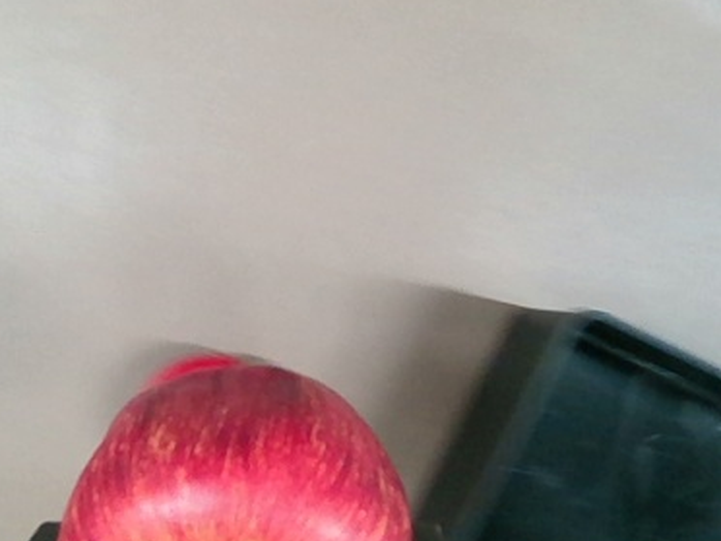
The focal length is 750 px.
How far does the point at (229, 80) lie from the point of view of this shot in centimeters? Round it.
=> 44 cm.
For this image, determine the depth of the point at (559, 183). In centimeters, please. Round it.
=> 46 cm.
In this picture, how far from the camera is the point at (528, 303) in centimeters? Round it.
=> 47 cm.
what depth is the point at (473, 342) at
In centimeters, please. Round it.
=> 46 cm.
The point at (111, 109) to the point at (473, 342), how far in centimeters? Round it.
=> 26 cm.
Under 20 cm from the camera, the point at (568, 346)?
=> No.
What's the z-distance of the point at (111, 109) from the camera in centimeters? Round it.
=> 43 cm.
